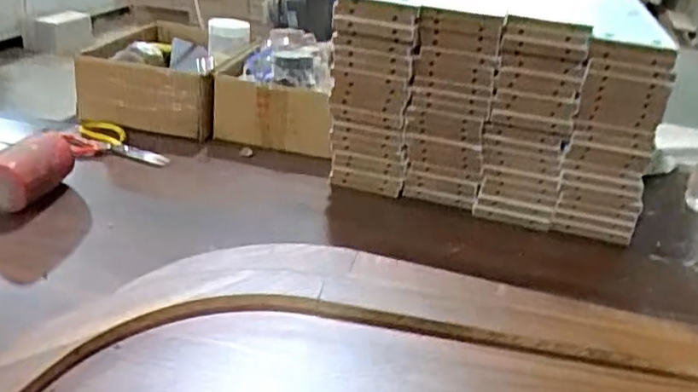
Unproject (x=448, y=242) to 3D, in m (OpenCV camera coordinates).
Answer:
(0.135, 0.063, 0.881)

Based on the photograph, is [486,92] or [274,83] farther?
[274,83]

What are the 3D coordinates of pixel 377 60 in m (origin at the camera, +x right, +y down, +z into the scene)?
(0.041, -0.192, 0.918)

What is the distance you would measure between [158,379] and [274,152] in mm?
654

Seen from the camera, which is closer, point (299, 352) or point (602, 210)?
point (299, 352)

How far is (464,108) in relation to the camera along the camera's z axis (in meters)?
0.909

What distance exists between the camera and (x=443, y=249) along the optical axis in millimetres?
874

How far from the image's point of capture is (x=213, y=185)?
105.8 centimetres

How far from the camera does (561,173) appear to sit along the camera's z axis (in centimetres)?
93.1

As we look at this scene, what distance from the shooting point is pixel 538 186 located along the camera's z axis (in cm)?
94.5

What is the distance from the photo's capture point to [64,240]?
852mm

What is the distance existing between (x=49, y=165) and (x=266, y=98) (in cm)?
35.3

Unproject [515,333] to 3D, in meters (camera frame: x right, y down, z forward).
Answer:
(0.152, 0.125, 0.589)

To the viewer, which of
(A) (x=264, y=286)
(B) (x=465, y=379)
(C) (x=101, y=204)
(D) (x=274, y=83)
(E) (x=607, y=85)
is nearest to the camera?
(B) (x=465, y=379)

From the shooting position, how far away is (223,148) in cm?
114.4

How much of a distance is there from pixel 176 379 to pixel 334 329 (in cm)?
14.7

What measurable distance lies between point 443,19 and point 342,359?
1.610ft

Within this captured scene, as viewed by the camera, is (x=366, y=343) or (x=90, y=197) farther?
(x=90, y=197)

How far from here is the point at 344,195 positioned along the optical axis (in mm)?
1025

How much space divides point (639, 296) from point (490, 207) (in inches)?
9.55

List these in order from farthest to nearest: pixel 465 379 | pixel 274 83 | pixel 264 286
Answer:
1. pixel 274 83
2. pixel 264 286
3. pixel 465 379

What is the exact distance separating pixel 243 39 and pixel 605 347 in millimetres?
927

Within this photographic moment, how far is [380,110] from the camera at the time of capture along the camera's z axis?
946 millimetres
